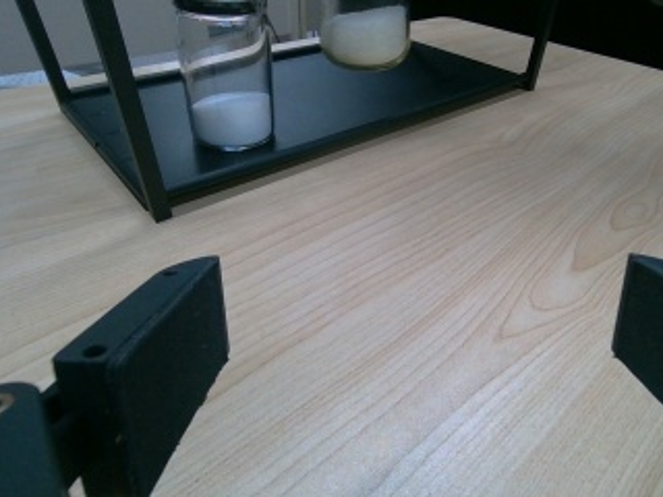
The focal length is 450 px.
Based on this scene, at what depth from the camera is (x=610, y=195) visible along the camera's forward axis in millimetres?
296

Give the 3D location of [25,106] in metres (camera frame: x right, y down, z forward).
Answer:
(-0.260, -0.122, 0.405)

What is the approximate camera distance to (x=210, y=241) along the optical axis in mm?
255

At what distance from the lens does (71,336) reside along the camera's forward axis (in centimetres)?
20.1

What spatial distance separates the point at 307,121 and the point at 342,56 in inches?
2.27

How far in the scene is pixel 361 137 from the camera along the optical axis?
0.349 metres

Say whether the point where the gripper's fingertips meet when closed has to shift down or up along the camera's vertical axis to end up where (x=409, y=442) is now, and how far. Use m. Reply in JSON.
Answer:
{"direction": "down", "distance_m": 0.064}

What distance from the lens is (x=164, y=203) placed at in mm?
266

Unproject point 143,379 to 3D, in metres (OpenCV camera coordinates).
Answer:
(-0.028, 0.020, 0.069)

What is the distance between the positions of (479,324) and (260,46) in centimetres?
22.3

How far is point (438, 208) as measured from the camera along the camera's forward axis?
0.283 m

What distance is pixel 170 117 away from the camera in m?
0.371

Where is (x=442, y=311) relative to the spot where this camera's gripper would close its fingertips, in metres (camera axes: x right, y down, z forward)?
(0.033, 0.024, 0.100)

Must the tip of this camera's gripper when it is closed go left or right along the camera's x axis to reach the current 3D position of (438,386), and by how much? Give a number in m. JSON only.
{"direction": "right", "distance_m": 0.023}

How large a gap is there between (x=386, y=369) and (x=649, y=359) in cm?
11.6

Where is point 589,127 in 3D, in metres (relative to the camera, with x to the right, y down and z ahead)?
(0.235, -0.110, 0.388)

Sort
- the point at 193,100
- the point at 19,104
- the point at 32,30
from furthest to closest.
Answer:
the point at 19,104 → the point at 32,30 → the point at 193,100

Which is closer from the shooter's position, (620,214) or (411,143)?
(620,214)

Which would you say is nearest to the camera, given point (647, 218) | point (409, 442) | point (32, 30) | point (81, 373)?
point (81, 373)

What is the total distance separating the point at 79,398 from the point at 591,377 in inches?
7.39

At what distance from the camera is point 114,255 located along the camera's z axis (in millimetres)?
246

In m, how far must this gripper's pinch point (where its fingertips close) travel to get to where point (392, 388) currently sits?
0.084

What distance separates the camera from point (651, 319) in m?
0.079

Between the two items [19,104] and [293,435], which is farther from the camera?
[19,104]

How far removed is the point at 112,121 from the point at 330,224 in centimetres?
20.6

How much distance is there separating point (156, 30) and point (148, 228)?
57.56 inches

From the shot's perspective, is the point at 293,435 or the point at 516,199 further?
the point at 516,199
